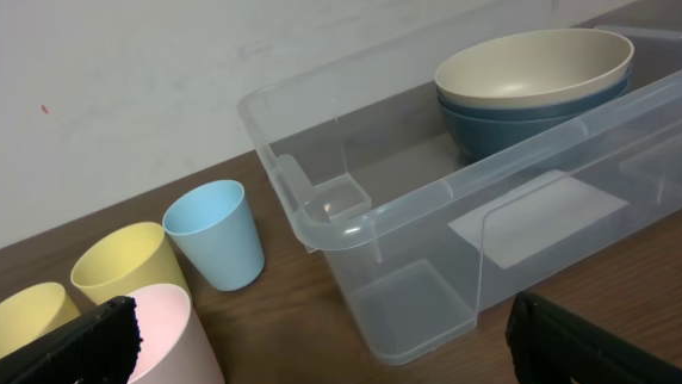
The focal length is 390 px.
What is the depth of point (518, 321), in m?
0.082
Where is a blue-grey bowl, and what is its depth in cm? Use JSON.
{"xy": [576, 104], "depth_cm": 30.6}
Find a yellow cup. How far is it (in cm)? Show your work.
Position in the image: (147, 261)
Endpoints: (71, 270), (173, 255)
Span in the image = sqrt((173 - 71)^2 + (270 - 255)^2) = 103 px
True span: about 8.2 cm
Depth = focal length * true span / span in the image = 390 * 8.2 / 103 = 31.0 cm
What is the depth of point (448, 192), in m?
0.185
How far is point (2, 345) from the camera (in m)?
0.293
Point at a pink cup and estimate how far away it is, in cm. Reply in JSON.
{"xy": [175, 366], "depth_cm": 21.7}
